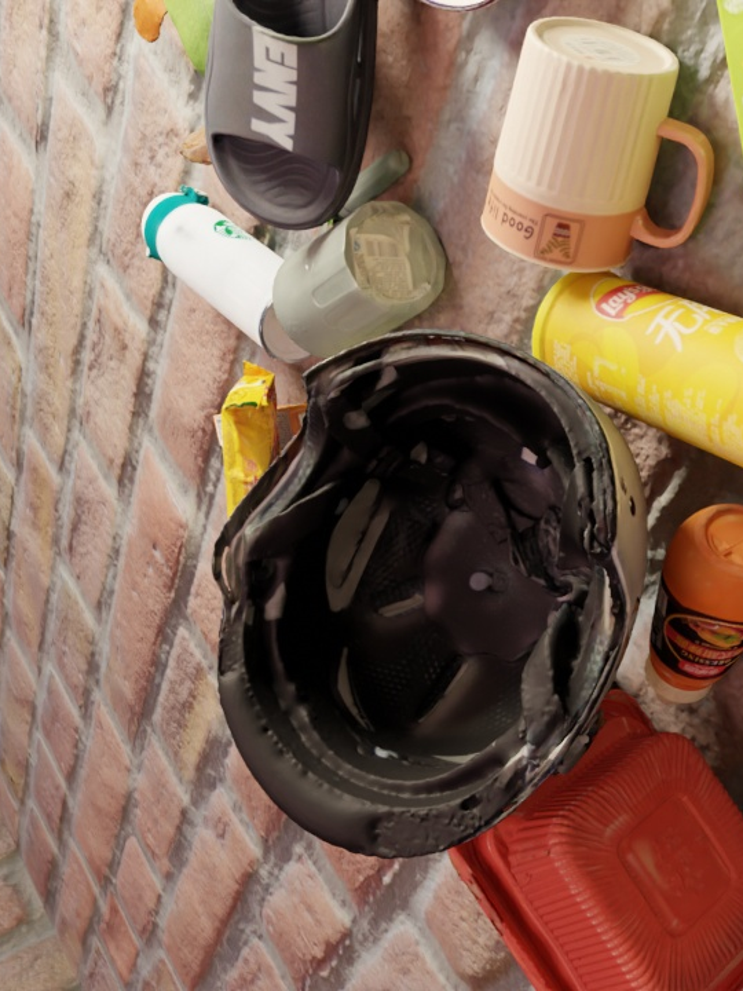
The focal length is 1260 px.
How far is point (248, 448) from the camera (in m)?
0.991
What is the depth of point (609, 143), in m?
0.612
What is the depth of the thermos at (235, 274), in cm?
102.7
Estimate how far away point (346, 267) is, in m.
0.825
